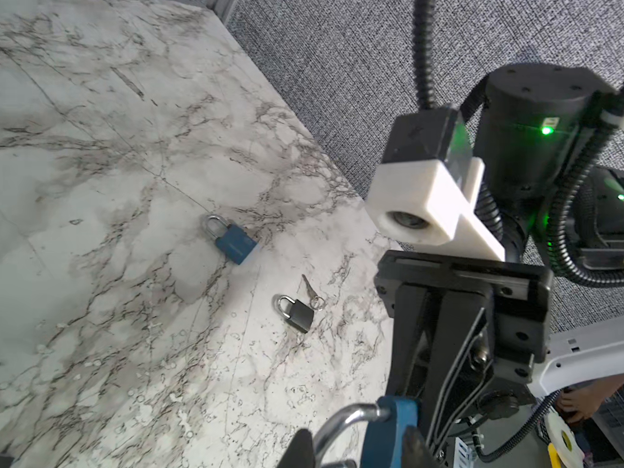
- If someone said the blue padlock located at [236, 244] is farther from the camera than the marble, would they be wrong or right?
- Right
- Suppose the marble and the blue padlock located at [236, 244] switched positions. On which side of the blue padlock located at [236, 244] would the marble then be, left or right?
- Right
- If two balls were rolled at equal speed straight from the camera, one to the marble and one to the blue padlock located at [236, 244], which object would be hit later, the blue padlock located at [236, 244] or the marble?
- The blue padlock
- From the camera's view, is the claim 'the black padlock located at [300, 315] is not left of the marble' mistaken?
- No
- To get closer to the blue padlock located at [236, 244], which way should the gripper slide sideways in the camera's view, left or right?
- Left
